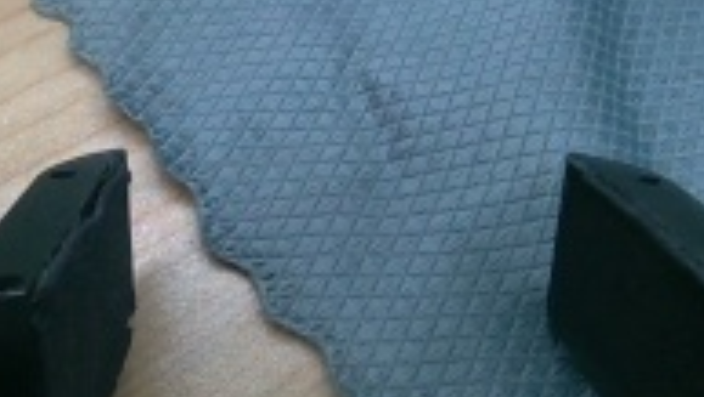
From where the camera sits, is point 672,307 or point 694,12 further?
point 694,12

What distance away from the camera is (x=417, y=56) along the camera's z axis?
0.426 feet

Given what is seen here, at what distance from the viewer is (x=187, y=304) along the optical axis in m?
0.11

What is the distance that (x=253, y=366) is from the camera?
0.339 ft

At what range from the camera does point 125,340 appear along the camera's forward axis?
0.10 meters

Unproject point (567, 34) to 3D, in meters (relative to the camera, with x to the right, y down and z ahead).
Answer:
(0.035, -0.027, 0.135)

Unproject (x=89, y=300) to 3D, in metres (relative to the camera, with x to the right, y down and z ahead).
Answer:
(-0.026, 0.010, 0.077)

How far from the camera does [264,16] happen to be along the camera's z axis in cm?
13.2

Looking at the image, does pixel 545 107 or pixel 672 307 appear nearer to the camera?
pixel 672 307

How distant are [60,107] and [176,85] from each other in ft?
0.06

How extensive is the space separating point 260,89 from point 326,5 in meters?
0.02

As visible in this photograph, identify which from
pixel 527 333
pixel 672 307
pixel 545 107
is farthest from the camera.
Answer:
pixel 545 107

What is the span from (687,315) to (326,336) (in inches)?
1.89

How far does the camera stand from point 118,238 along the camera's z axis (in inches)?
3.41

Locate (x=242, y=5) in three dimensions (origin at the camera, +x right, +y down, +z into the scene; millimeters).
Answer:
(-19, -33, 132)

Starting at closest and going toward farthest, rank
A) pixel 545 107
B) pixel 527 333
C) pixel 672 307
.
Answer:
pixel 672 307, pixel 527 333, pixel 545 107

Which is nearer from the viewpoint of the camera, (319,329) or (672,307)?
(672,307)

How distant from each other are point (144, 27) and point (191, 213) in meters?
0.04

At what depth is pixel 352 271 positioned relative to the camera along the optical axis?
11.1 cm

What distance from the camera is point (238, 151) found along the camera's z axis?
0.12m

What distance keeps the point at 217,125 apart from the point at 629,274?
6.5 centimetres

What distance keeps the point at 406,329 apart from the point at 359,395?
0.01m

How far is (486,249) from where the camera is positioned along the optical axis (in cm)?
10.3
